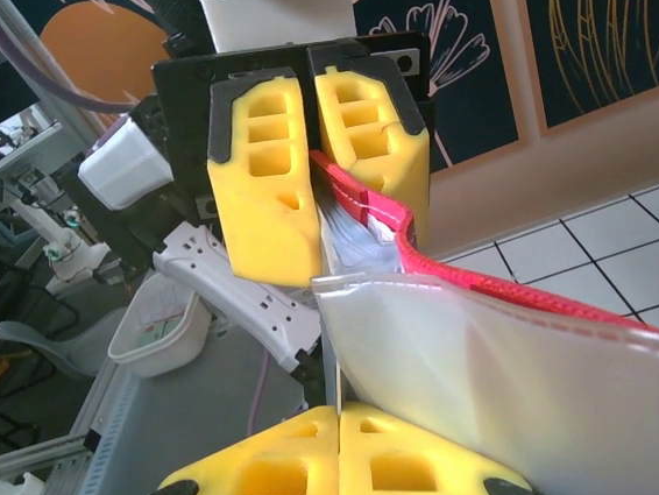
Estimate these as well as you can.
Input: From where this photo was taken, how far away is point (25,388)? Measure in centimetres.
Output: 263.5
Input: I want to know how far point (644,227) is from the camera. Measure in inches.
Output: 24.3
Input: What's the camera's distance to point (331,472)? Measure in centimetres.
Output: 6.4
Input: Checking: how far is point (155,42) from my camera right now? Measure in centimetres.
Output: 61.7
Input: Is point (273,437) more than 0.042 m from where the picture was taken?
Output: yep
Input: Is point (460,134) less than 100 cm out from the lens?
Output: yep
